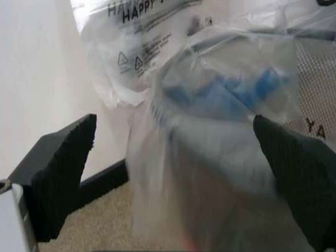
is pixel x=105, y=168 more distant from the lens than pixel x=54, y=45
yes

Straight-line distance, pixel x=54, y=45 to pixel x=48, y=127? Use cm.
12.1

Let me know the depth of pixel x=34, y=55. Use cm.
33.0

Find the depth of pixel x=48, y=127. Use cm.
37.9

